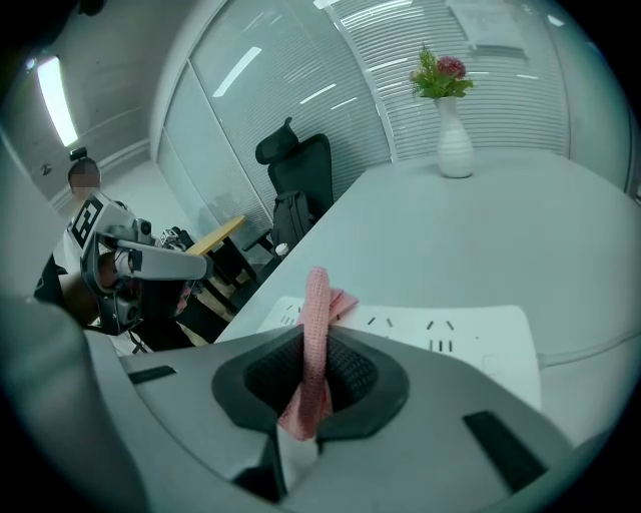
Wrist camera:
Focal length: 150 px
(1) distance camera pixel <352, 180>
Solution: Roughly 89.2 cm from the viewpoint.
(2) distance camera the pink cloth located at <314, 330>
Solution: Roughly 9.0 cm from the viewpoint.
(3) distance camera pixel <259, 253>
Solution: Roughly 208.4 cm from the viewpoint.
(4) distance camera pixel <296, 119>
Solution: Roughly 76.9 cm from the viewpoint.
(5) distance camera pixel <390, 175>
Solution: Roughly 51.2 cm from the viewpoint.
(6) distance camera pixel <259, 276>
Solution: Roughly 100.6 cm from the viewpoint.
